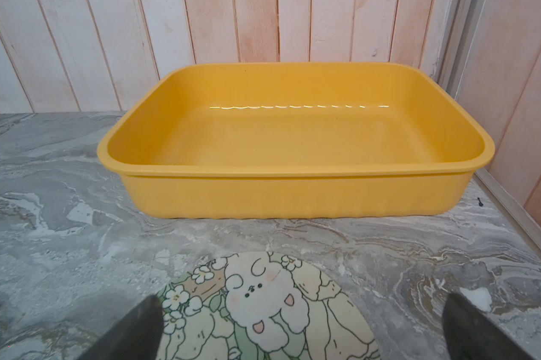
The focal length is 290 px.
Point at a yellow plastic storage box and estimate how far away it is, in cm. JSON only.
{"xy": [243, 140], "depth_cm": 38.7}
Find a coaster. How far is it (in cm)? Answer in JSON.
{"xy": [269, 338], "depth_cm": 19.4}
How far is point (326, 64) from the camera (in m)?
0.42
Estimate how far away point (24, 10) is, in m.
0.43
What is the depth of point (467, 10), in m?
0.44
